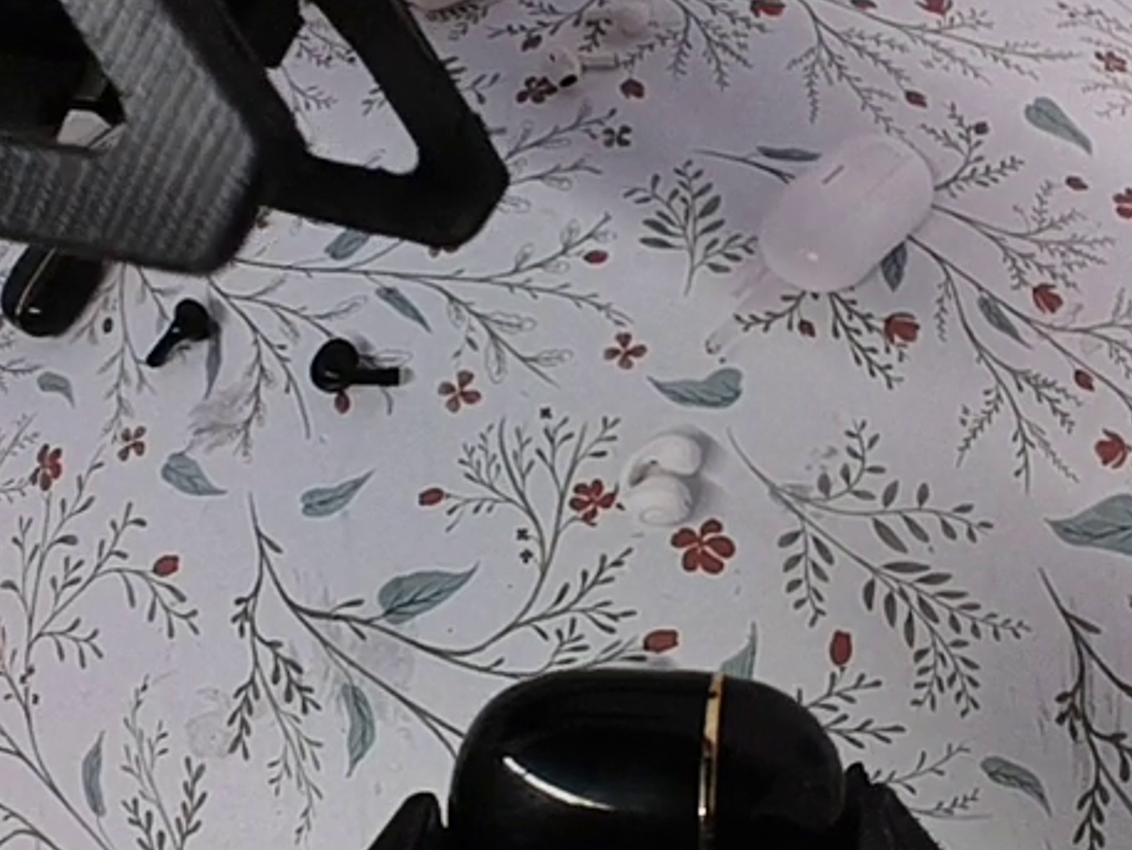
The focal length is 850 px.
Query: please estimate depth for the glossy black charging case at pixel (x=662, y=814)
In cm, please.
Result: 7.4 cm
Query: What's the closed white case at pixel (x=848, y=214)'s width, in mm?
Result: 37 mm
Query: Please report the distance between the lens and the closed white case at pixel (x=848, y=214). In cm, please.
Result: 25.3 cm
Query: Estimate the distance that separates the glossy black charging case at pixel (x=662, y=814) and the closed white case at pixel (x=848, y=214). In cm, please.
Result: 21.3 cm
